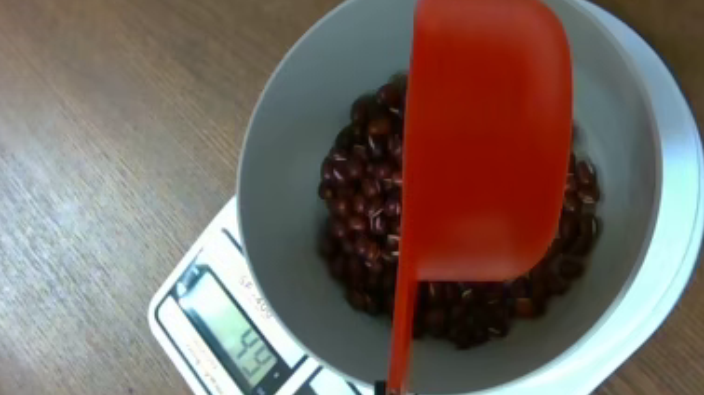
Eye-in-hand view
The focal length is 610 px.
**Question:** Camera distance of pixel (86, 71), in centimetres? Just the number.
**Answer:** 34.3

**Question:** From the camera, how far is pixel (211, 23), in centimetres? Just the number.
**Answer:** 31.6

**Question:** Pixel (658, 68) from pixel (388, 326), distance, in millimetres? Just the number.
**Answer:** 123

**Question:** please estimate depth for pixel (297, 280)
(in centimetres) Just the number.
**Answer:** 19.0

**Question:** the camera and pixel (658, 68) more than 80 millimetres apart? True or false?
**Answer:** True.

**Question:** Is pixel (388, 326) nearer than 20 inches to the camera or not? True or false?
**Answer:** True.

